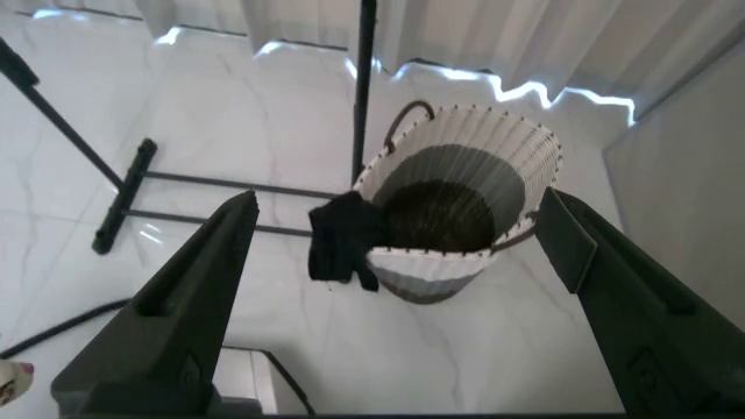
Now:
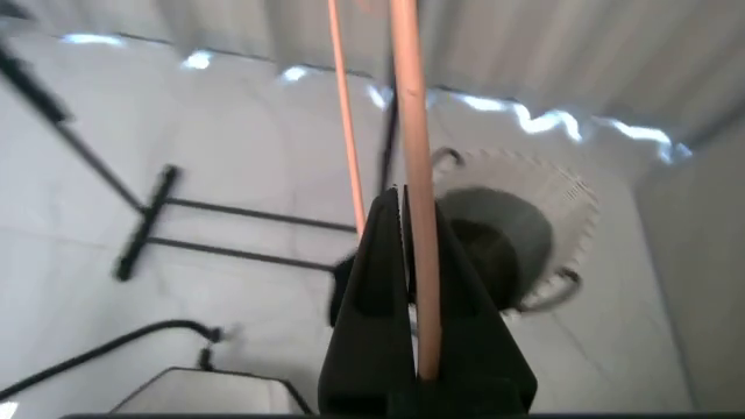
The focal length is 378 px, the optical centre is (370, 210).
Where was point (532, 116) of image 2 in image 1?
[506, 87]
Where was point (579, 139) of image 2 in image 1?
[550, 106]
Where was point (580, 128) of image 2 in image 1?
[551, 96]
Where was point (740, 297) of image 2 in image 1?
[699, 242]
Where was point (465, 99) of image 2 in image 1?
[440, 70]
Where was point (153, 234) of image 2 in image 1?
[132, 207]
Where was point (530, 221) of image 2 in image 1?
[502, 177]
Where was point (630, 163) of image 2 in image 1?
[599, 128]
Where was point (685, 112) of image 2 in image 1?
[649, 77]
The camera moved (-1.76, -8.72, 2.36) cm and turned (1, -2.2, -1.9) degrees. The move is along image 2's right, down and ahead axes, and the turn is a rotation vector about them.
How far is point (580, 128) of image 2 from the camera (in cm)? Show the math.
In image 1: (551, 96)
Lens distortion: small
Corrected for the turn = (551, 96) rotated by (-1, 2.2, 1.9) degrees = (572, 107)
Disparity in y = 107 - 128 = -21 px
Pixels from centre = 107 - 210 = -103 px
Depth = (focal length * move down - pixels from centre * move ahead) / disparity = (378 * (-8.72) - (-103) * 2.36) / (-21) = (-3296.16 - (-243.08)) / (-21) = -3053.08 / (-21) = 145.4 cm
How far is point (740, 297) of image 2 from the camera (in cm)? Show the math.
In image 1: (699, 242)
Lens distortion: small
Corrected for the turn = (699, 242) rotated by (-1, 2.2, 1.9) degrees = (725, 261)
Disparity in y = 261 - 297 = -36 px
Pixels from centre = 261 - 210 = 51 px
Depth = (focal length * move down - pixels from centre * move ahead) / disparity = (378 * (-8.72) - 51 * 2.36) / (-36) = (-3296.16 - 120.36) / (-36) = -3416.52 / (-36) = 94.9 cm
